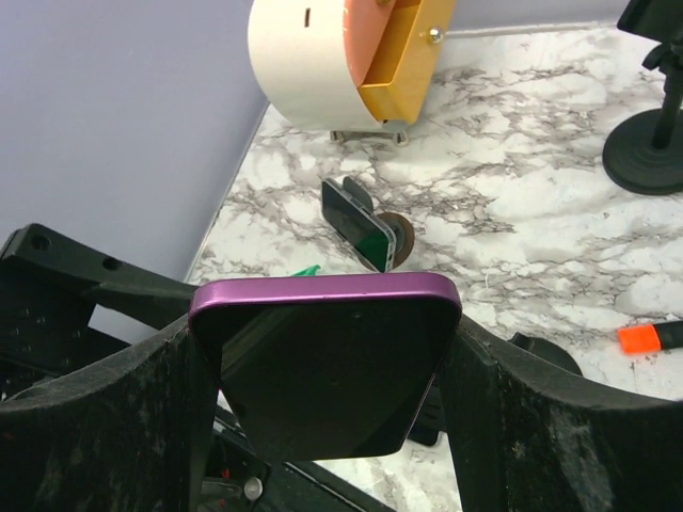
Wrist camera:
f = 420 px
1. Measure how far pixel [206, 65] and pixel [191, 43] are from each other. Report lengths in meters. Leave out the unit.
0.047
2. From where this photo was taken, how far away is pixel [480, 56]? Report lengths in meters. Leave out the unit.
0.669
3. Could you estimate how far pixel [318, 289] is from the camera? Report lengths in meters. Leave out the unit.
0.102
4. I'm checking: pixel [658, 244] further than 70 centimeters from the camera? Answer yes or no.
No
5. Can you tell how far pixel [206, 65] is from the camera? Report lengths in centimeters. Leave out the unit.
80.2
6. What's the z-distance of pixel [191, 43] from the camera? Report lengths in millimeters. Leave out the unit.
766
